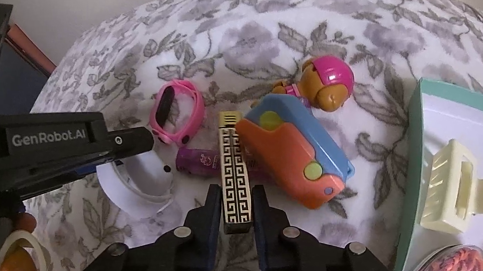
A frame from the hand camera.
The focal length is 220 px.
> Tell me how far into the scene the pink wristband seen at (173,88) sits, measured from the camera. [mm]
209
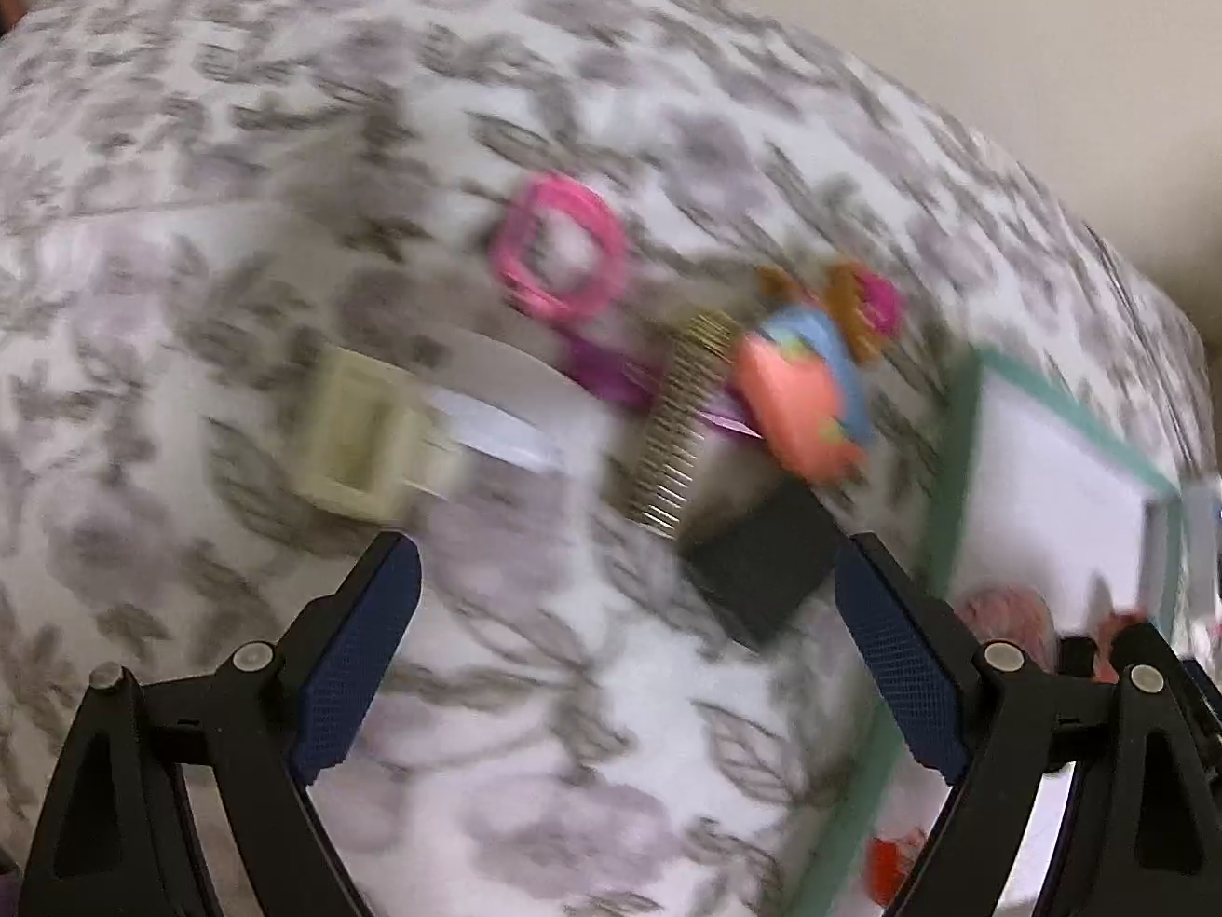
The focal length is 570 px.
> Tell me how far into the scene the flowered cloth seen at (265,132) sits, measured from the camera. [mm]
233
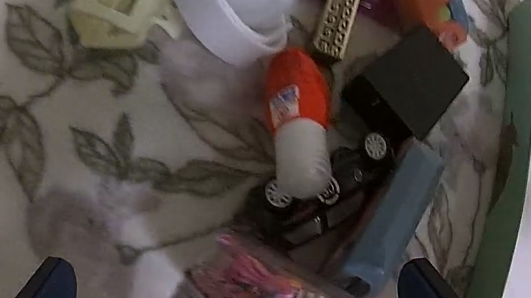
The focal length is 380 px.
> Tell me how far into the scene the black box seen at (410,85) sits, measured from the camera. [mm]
158
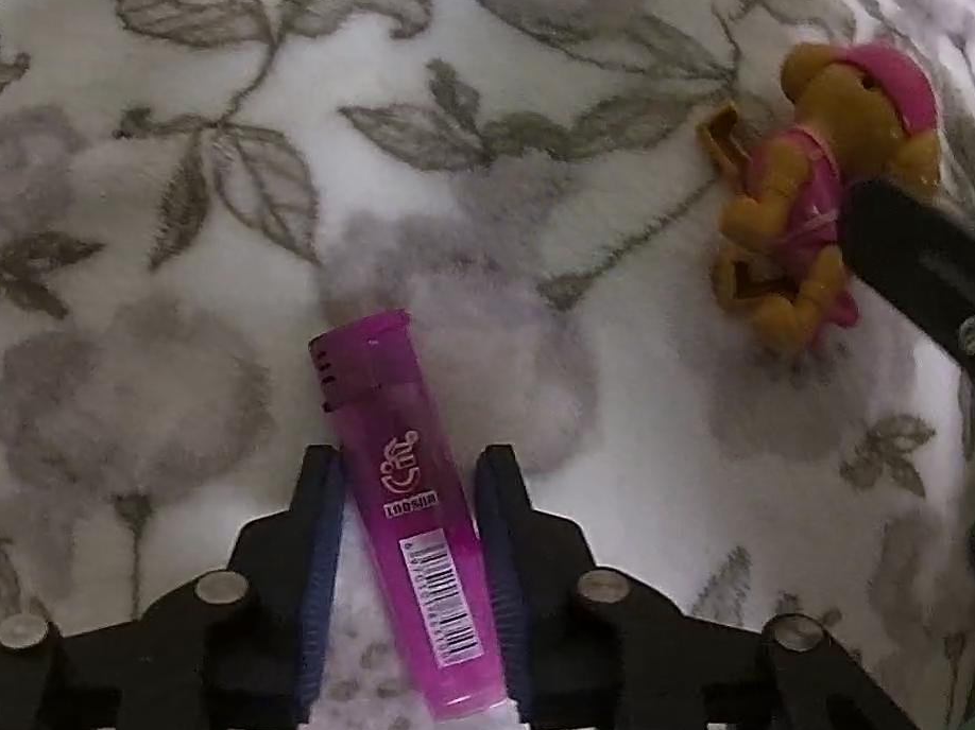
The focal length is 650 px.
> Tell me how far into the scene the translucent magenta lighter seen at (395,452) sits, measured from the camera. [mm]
119
